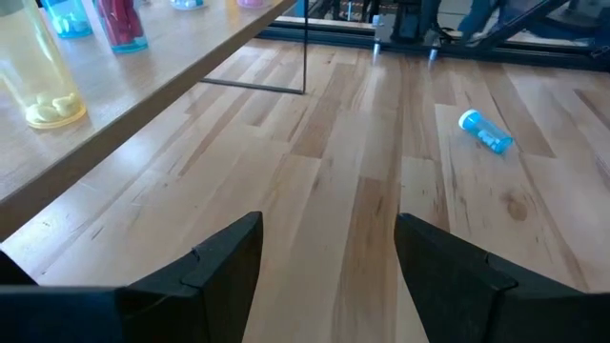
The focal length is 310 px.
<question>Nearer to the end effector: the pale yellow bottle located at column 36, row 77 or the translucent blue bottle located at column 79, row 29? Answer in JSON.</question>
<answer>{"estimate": "pale yellow bottle"}</answer>
